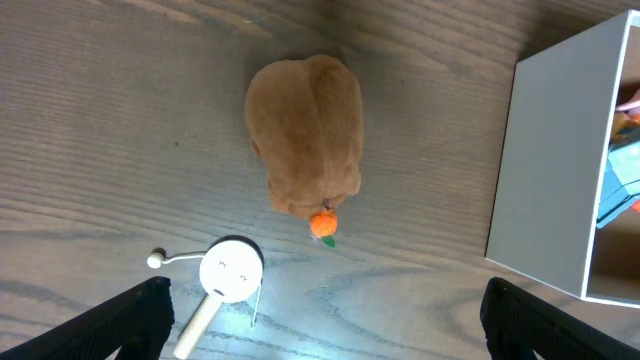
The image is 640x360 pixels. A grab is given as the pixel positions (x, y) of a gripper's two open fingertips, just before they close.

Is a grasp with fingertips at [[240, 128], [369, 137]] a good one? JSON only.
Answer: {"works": true}

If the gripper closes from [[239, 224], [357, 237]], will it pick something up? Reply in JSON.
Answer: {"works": false, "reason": "off_balance"}

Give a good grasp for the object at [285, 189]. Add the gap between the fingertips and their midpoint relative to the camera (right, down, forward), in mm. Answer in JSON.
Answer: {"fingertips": [[241, 141], [369, 139]], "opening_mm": 88, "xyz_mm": [-11, -28, 225]}

